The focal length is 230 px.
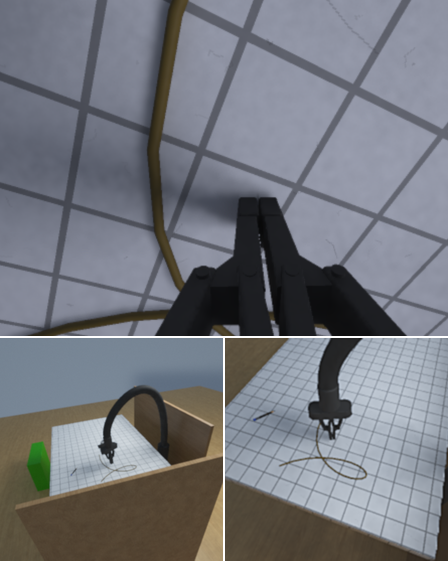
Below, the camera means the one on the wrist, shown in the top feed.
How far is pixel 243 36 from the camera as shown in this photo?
0.096m

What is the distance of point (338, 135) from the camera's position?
0.112 m

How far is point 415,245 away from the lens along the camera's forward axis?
13.9 centimetres

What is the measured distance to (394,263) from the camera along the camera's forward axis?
145mm

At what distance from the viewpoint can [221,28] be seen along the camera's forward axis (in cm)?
9.5

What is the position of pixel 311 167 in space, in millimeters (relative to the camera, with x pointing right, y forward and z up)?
(46, 119, 0)

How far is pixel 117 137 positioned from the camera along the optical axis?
0.115 m

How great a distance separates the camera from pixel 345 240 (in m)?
0.138

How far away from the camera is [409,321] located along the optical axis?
6.67 inches

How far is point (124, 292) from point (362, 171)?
16.3 centimetres

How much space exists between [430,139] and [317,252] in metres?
0.087

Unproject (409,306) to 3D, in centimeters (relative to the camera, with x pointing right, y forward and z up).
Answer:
(13.7, 16.3, -10.2)

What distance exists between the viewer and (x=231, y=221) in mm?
134

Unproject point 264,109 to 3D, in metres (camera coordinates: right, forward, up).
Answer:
(0.019, 0.108, 0.027)
